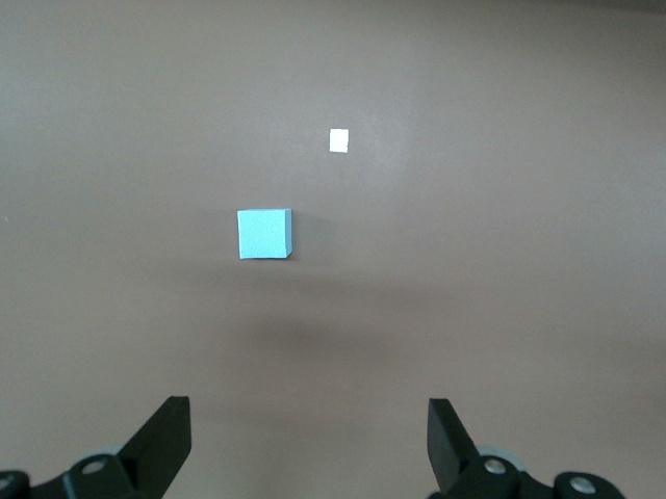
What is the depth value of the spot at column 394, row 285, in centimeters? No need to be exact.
roughly 57 cm

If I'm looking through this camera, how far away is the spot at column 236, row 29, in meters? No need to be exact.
roughly 0.52 m

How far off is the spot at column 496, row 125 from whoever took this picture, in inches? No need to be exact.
roughly 21 in

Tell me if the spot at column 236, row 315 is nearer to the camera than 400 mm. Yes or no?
no

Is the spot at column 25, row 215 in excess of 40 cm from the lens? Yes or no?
yes

